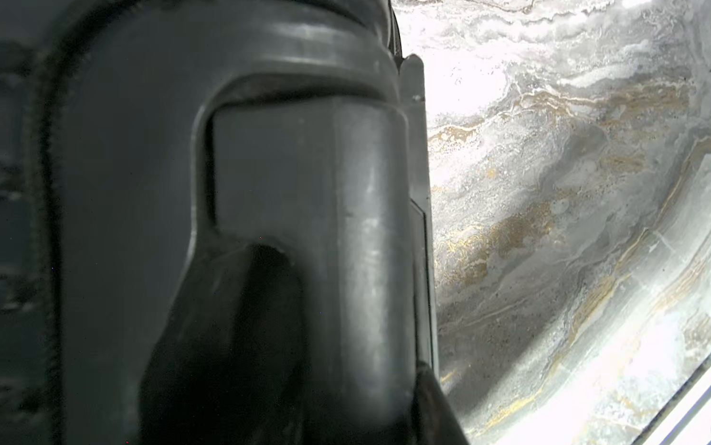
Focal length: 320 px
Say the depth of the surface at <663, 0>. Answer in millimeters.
256 millimeters
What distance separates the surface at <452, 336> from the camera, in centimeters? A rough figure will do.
28 centimeters
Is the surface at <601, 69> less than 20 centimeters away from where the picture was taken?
No
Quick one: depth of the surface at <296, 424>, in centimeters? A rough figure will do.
7 centimeters
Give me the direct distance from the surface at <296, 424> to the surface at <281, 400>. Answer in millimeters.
7 millimeters
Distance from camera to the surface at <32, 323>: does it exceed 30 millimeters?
Yes
